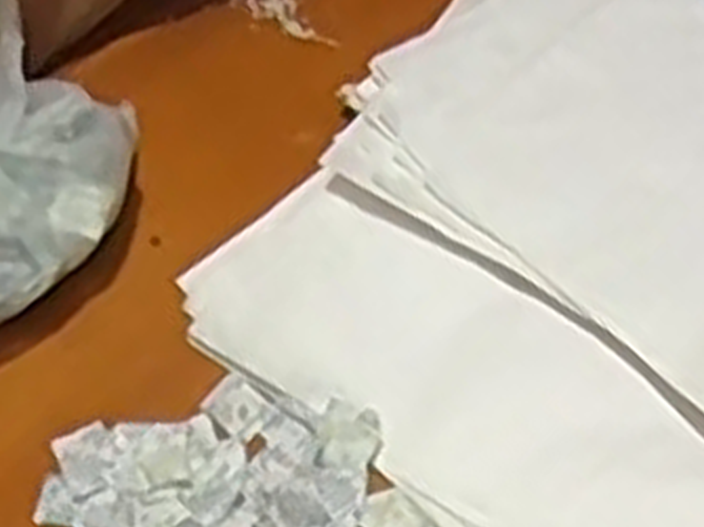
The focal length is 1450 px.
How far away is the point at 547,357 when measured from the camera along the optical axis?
814mm

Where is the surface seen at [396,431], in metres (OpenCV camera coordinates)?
(0.024, 0.093, 0.800)

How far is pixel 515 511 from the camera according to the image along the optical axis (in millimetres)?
762

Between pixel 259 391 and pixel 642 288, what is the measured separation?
225 mm

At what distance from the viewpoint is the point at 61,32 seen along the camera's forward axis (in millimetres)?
973

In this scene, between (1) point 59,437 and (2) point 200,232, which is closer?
(1) point 59,437

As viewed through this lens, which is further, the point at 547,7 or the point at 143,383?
the point at 547,7

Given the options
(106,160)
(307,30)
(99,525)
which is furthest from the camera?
(307,30)

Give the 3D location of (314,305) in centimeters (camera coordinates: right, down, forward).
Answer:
(-2.2, 2.5, 85.4)

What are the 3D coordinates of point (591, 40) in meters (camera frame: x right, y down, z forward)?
(0.152, -0.141, 0.919)

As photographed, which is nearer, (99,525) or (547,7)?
(99,525)

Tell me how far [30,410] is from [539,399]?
0.953 feet

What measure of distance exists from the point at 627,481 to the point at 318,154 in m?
0.294

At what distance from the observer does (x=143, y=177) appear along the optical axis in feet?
3.075

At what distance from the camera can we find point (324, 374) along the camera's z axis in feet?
2.703

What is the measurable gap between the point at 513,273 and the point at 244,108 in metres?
0.233

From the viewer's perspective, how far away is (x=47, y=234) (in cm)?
86.4

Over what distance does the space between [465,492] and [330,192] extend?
0.709 feet

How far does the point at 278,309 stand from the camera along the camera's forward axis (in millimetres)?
857

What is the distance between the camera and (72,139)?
873 mm

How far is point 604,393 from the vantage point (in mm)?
798

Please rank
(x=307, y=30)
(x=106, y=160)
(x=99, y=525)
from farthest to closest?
1. (x=307, y=30)
2. (x=106, y=160)
3. (x=99, y=525)

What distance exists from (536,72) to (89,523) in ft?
1.247
